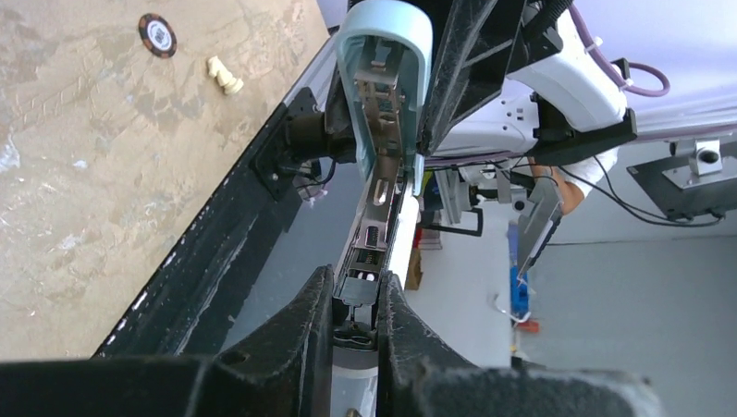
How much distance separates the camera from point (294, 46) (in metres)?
0.62

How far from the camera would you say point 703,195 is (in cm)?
67.1

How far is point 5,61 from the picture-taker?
0.27 meters

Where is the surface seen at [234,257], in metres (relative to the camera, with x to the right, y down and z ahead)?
(-0.151, 0.055, 0.450)

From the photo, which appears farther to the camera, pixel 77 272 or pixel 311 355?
pixel 77 272

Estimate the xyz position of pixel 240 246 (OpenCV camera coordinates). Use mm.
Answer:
(-148, 44, 463)

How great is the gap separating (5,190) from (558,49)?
41.1 cm

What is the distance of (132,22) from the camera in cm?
36.0

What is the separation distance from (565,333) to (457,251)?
37.17 inches

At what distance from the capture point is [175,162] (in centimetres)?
39.4

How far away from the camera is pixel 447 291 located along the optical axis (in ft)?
9.58

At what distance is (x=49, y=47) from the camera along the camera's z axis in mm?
295

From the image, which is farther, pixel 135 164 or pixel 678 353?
pixel 678 353

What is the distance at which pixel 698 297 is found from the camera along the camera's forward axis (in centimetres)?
256.2

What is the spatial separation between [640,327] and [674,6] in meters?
2.58

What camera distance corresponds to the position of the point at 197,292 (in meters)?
0.40

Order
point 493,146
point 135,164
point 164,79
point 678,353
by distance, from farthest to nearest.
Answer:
point 678,353 > point 493,146 > point 164,79 > point 135,164

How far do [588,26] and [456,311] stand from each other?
239.9cm

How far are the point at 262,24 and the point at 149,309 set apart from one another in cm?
39.0

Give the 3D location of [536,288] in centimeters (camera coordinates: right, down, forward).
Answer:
(125.8, 59.4, 292.5)

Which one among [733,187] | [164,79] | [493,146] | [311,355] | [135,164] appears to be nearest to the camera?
[311,355]

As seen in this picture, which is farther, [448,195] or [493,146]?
[448,195]

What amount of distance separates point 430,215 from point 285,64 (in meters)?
1.33
